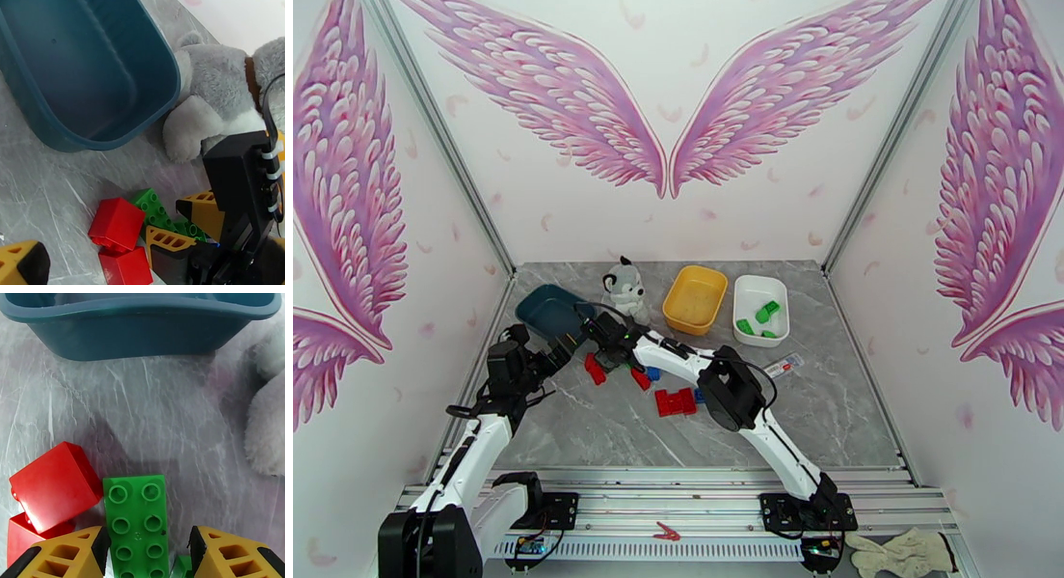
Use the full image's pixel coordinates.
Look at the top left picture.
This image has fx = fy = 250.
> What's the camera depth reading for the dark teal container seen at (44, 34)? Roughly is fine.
I'd say 23 cm.
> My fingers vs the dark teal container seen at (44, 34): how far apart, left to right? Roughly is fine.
It comes to 12 cm to the left.
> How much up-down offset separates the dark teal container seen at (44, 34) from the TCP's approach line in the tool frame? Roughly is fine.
A correction of 7 cm up.
